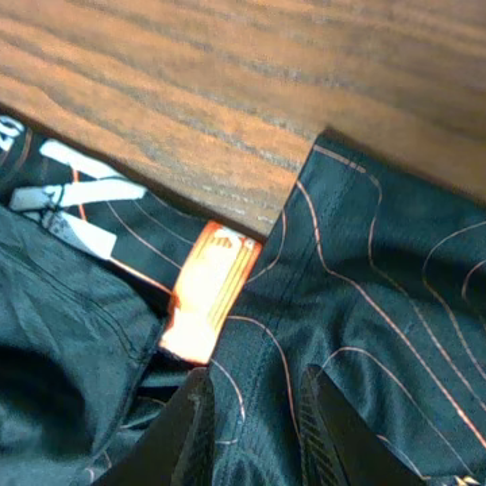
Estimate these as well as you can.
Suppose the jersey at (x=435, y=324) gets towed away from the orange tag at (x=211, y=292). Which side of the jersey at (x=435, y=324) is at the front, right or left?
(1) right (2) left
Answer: 1
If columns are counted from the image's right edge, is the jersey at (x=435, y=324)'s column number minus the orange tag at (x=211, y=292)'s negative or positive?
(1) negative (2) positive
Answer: 1
